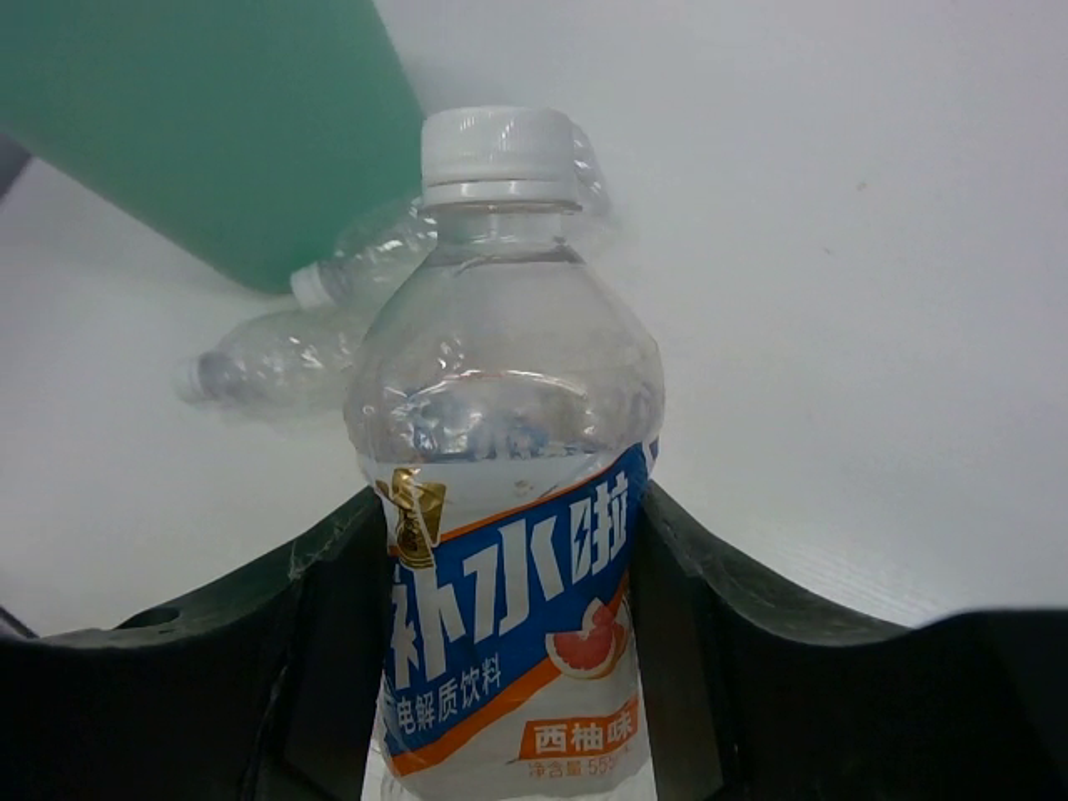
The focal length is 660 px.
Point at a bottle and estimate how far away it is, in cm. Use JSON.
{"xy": [284, 366], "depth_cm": 44.1}
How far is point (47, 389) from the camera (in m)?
0.496
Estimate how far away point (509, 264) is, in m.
0.121
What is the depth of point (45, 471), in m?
0.474
